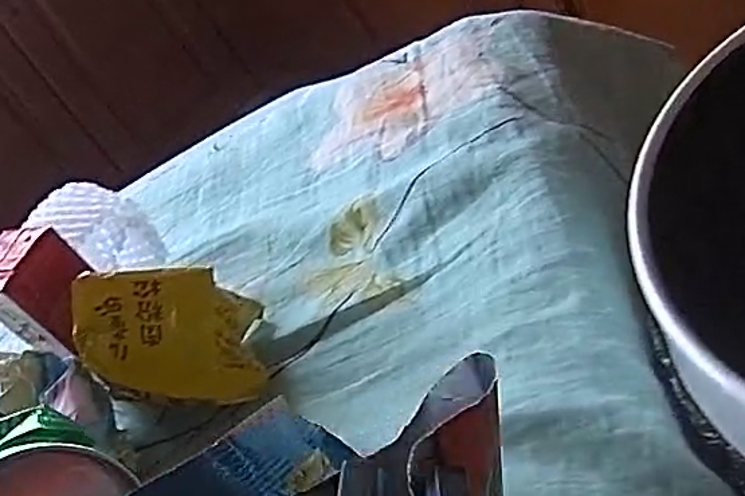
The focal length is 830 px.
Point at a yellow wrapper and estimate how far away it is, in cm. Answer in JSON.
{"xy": [161, 335], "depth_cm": 26.9}
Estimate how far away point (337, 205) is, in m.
0.342
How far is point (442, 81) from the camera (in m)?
0.371
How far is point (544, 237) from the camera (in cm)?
25.7
